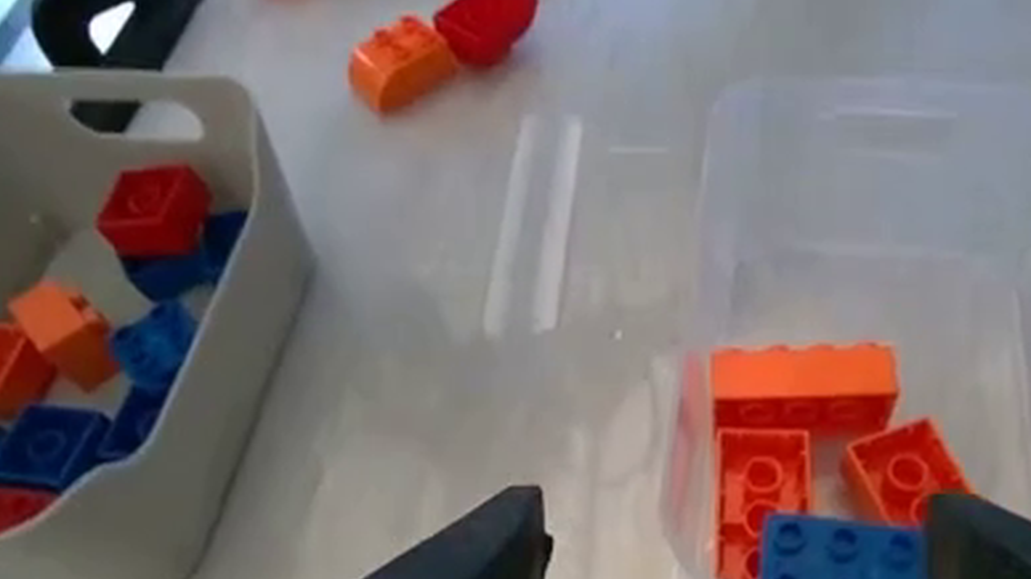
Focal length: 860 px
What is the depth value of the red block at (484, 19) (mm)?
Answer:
Approximately 440 millimeters.
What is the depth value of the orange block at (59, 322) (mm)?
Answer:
Approximately 333 millimeters.
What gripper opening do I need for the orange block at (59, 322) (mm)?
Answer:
The orange block at (59, 322): about 24 millimeters.
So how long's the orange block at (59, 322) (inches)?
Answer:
I'd guess 1.8 inches.
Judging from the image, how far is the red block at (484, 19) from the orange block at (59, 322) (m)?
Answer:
Somewhere around 0.245 meters.
